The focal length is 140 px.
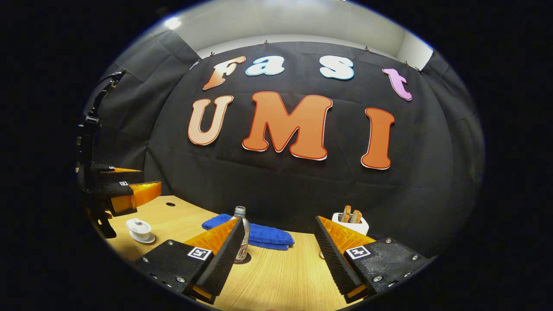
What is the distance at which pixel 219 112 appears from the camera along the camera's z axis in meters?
0.64

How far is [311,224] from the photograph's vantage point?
1.793 feet

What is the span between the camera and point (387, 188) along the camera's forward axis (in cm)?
44.9

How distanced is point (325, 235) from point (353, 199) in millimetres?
485

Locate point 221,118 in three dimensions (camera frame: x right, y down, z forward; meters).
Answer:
(-0.287, -0.235, 0.633)

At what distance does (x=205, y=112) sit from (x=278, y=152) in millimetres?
498

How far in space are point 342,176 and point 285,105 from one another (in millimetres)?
423

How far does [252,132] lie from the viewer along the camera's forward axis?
58.8cm

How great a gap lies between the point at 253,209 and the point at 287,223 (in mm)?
170

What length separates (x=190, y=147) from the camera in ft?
2.11

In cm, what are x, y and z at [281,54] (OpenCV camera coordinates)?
(2.6, -81.9, 69.0)

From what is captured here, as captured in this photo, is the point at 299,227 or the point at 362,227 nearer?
the point at 362,227

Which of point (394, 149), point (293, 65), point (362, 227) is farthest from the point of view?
point (293, 65)

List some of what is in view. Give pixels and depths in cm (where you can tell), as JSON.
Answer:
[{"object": "dark round coaster", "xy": [247, 260], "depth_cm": 29.3}, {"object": "blue cloth", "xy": [263, 235], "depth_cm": 44.3}, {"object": "toaster", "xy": [350, 221]}, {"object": "desk", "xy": [280, 276]}]

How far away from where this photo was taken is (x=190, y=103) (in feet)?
2.31

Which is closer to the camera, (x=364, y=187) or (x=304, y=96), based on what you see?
(x=364, y=187)

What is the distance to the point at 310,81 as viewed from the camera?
588mm

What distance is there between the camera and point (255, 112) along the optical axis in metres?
0.60
